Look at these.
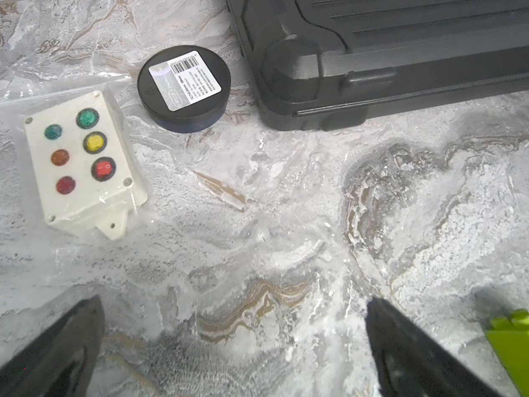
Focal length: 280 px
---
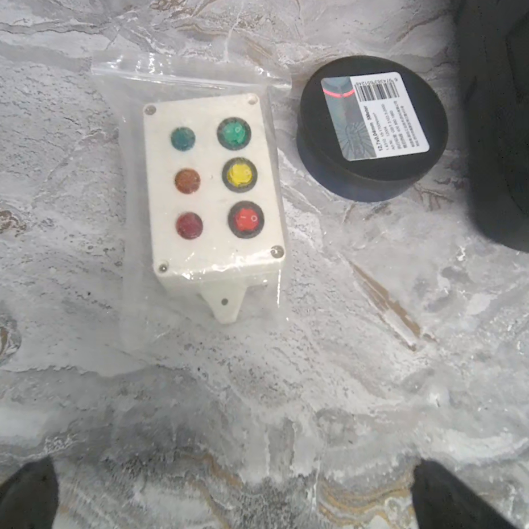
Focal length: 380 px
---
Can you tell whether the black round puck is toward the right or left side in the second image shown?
Right
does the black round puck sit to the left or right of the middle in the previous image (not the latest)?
Left
